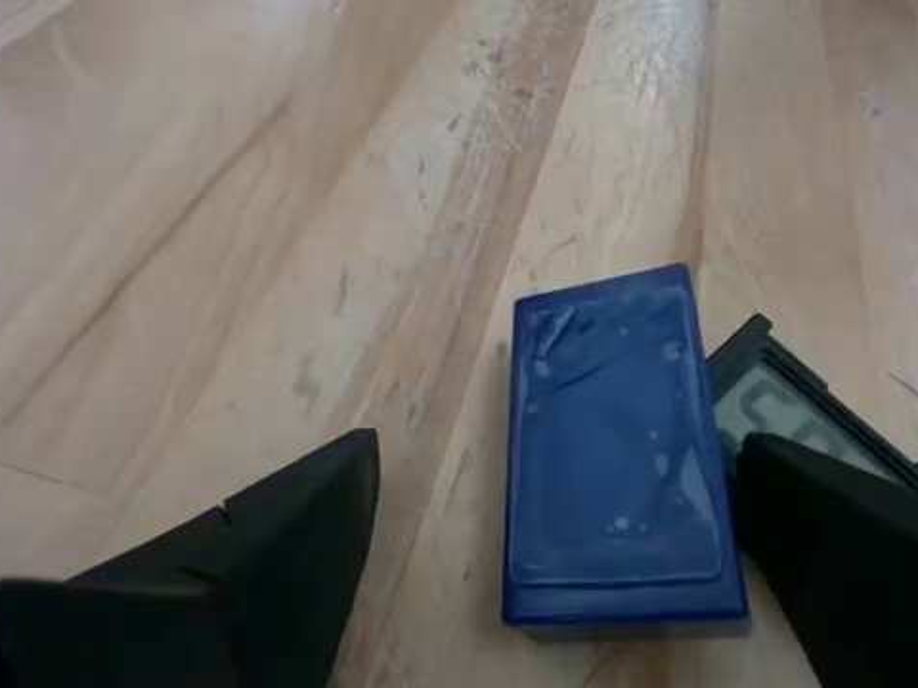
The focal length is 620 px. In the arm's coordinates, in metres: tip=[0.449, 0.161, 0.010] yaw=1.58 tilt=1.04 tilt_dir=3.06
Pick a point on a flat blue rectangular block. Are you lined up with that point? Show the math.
Flat blue rectangular block: pixel (616, 450)
Where the gripper would land if lowered straight down: (553, 448)
Gap right in the image ≈ 0.007 m
Gap up in the image ≈ -0.006 m
Image right, in the arm's axes = (cos(yaw), sin(yaw)) = (cos(1.58), sin(1.58)) = (-0.009, 1.000)
Image up, in the arm's axes = (-sin(yaw), cos(yaw)) = (-1.000, -0.009)
Move = gap right × image right + gap up × image up = 0.007 × (-0.009, 1.000) + (-0.006) × (-1.000, -0.009) = (0.006, 0.007) m
New position = tip + move = (0.449, 0.161) + (0.006, 0.007) = (0.455, 0.168) m
Distance to move = √(0.006² + 0.007²) = 0.009 m
Lined up (within 0.02 m)? 0.009 < 0.02, so yes
